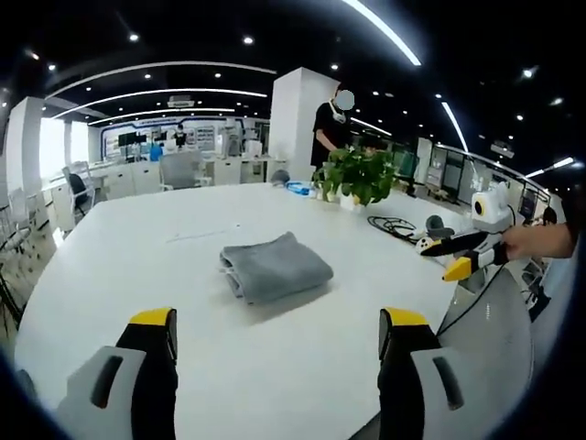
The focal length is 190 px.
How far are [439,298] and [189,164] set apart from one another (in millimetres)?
2682

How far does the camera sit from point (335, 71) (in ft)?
9.742

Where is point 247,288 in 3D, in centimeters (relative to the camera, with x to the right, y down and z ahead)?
(-6.1, 10.0, 28.4)

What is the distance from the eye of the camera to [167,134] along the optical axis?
4.641 metres

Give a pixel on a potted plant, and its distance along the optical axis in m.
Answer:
(357, 174), 0.753 m

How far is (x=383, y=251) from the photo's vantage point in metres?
0.535

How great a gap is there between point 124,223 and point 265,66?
4.191 meters

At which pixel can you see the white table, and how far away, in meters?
(128,247), 0.403 meters

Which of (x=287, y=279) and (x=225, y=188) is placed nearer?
(x=287, y=279)

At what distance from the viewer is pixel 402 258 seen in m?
0.502

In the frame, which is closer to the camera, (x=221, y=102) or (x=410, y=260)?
(x=410, y=260)

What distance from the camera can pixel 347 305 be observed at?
330 millimetres

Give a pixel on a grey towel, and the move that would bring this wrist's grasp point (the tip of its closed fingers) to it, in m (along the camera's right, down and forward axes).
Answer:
(275, 266), offset (-0.019, 0.026, 0.220)

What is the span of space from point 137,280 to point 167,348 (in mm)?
363

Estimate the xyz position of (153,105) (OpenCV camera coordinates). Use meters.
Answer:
(-4.481, -3.939, 4.438)

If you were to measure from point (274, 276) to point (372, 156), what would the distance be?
0.682 meters

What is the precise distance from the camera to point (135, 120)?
14.384 ft

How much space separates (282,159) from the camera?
11.456 ft

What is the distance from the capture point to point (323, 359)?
0.223 metres

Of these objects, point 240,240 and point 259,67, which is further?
point 259,67

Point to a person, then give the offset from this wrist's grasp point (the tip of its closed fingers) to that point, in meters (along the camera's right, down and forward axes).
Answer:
(332, 124), offset (0.434, -0.989, 1.507)
